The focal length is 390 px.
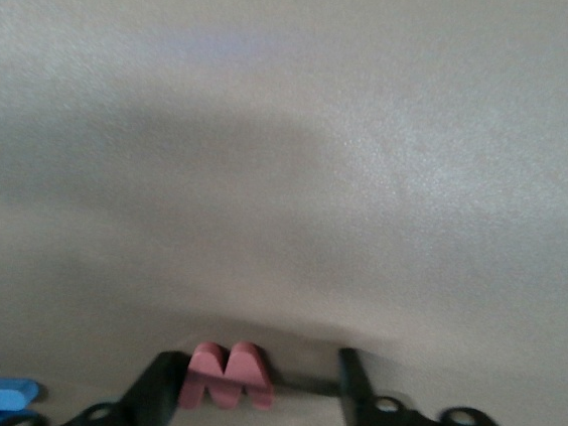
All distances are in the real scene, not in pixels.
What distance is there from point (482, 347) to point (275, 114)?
0.390ft

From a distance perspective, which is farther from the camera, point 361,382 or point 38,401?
point 38,401

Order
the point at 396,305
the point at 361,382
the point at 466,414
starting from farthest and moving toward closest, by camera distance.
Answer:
the point at 396,305
the point at 361,382
the point at 466,414

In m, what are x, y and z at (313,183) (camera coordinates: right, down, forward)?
(0.011, -0.010, 0.140)

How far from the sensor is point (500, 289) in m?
0.15

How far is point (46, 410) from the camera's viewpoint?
0.492ft

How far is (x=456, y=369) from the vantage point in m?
0.15

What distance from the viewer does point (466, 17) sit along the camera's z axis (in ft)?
0.44

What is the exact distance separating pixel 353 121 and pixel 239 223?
0.178 ft

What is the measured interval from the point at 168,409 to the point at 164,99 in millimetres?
112

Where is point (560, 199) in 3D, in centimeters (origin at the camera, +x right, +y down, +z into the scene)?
(10.1, -0.5, 14.2)

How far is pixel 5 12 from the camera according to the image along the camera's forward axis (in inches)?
5.12

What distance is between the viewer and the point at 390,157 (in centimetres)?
13.9

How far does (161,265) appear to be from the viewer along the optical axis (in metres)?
0.14

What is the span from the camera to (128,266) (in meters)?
0.14

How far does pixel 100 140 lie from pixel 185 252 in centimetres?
4.9

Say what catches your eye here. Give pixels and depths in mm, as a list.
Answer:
- red letter (226, 376): 143 mm

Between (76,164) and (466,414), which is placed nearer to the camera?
(466,414)
